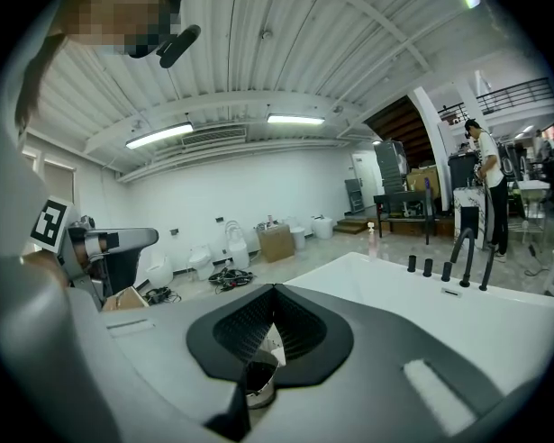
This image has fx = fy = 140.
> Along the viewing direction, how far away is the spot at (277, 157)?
333.9 cm
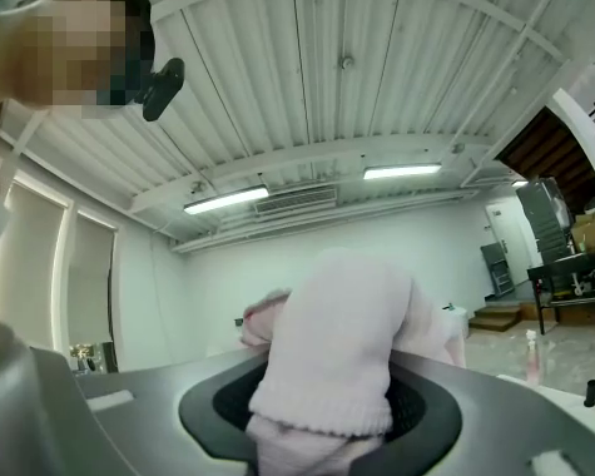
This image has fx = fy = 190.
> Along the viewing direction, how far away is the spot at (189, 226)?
334.9 cm
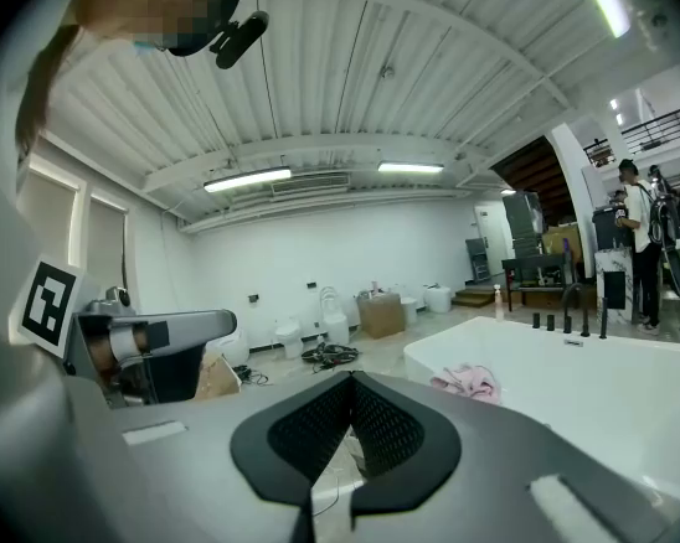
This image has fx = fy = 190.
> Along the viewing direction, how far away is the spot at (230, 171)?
231.5 cm
